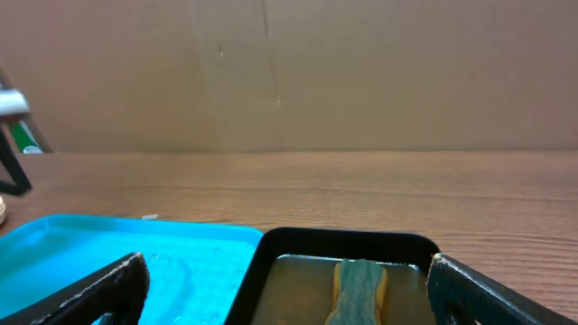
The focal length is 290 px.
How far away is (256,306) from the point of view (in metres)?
0.292

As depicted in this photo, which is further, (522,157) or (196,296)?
(522,157)

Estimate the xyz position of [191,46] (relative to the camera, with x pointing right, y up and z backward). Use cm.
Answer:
(-19.4, 23.3, -59.2)

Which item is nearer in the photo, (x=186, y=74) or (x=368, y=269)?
(x=368, y=269)

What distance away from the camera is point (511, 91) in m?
0.502

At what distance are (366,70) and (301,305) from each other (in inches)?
16.53

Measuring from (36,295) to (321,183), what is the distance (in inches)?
16.06

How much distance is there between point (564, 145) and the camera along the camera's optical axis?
20.64 inches

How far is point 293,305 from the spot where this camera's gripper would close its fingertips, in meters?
0.223

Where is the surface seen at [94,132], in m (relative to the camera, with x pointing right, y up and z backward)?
(-0.513, 0.078, -0.776)

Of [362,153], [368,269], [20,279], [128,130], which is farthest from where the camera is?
[128,130]

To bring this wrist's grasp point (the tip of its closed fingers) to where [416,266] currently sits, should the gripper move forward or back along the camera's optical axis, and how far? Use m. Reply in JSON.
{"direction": "forward", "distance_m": 0.219}

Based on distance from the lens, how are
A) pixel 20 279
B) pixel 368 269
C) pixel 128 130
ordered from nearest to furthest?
pixel 368 269 → pixel 20 279 → pixel 128 130

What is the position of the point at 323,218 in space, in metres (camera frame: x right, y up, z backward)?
(0.053, -0.082, -0.420)

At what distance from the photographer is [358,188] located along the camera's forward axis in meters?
0.483

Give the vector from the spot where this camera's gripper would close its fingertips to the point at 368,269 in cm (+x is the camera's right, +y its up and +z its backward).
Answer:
(8.2, -7.3, -19.6)

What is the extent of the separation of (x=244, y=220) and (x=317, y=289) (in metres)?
0.168

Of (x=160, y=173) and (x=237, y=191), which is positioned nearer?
(x=237, y=191)

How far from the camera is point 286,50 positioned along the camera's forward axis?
1.814 feet

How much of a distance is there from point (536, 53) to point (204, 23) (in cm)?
57.9

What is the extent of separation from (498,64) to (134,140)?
31.61 inches

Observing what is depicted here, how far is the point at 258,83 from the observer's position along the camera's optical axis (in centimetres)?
59.7

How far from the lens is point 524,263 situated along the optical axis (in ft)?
1.018

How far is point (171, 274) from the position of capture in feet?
1.142

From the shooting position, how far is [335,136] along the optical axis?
61.6cm

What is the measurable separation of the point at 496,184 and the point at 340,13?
0.376 meters

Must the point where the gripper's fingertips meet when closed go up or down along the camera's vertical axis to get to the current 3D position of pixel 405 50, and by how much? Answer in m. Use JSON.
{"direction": "up", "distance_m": 0.229}
